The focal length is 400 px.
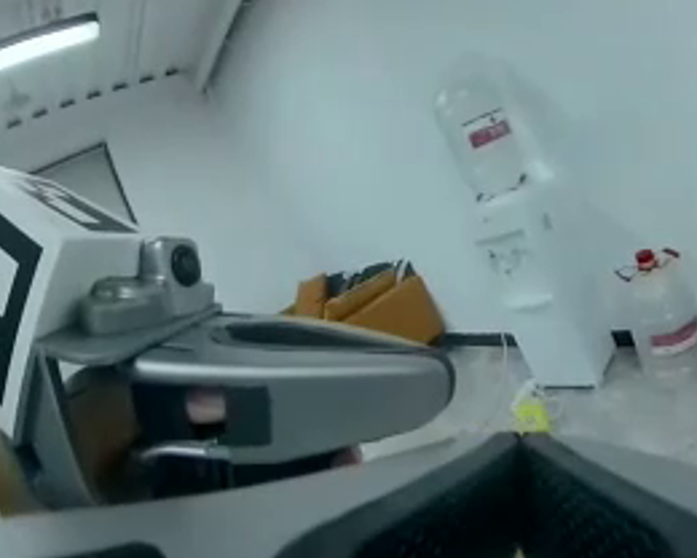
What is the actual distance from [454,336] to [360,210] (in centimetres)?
100.7

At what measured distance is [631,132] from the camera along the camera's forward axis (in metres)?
1.044

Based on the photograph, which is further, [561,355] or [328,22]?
[328,22]

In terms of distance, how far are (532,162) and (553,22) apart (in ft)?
1.774

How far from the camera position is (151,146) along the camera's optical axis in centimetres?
386.2

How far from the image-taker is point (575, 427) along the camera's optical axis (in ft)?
4.218

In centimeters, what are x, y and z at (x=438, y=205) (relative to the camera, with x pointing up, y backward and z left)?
(37.9, -202.0, -44.4)

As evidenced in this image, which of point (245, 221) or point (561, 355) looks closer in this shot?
point (561, 355)

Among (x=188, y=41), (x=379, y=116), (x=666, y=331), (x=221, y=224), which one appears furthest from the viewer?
(x=221, y=224)

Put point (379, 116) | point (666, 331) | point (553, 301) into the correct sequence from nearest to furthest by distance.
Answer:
point (666, 331) < point (553, 301) < point (379, 116)

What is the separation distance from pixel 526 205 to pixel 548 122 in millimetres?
347

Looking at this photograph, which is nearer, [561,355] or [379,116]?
[561,355]

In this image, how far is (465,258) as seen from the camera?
2.057 metres

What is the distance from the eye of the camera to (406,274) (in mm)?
2525

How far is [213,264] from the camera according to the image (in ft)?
13.103

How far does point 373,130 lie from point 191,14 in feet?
6.723

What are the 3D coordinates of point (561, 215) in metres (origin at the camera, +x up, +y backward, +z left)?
(0.241, -1.372, -0.799)

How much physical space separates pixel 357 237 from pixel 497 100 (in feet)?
5.279

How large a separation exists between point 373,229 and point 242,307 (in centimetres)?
192.7

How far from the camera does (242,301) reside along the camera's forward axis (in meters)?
4.057

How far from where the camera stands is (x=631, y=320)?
1166mm

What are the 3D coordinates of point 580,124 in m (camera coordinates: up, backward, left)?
(0.559, -1.190, -0.788)

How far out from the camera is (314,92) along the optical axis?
248.4cm
